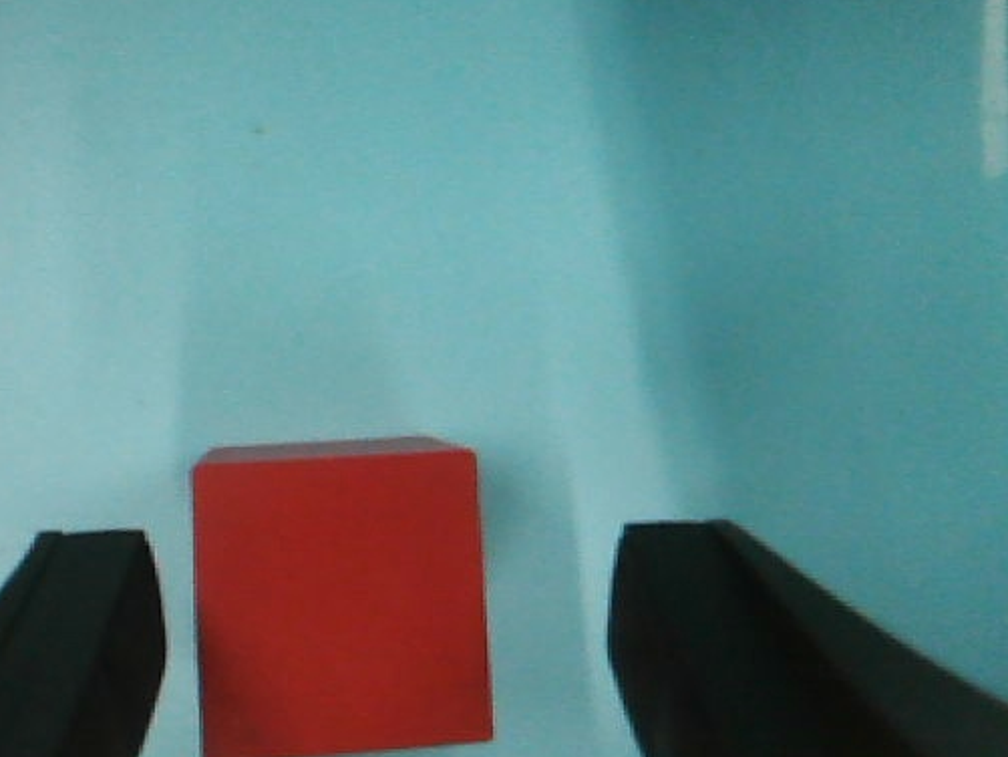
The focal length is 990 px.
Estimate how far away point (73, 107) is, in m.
0.161
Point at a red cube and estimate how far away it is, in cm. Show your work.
Position in the image: (339, 560)
Opposite edges: (198, 607), (483, 589)
Apparent size = sqrt((483 - 198)**2 + (607 - 589)**2) = 286 px
Actual size ~ 3.5 cm
Distance from the camera = focal length * actual size / apparent size = 990 * 3.5 / 286 = 12.1 cm
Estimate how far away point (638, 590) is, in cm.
10.4
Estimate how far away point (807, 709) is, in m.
0.082
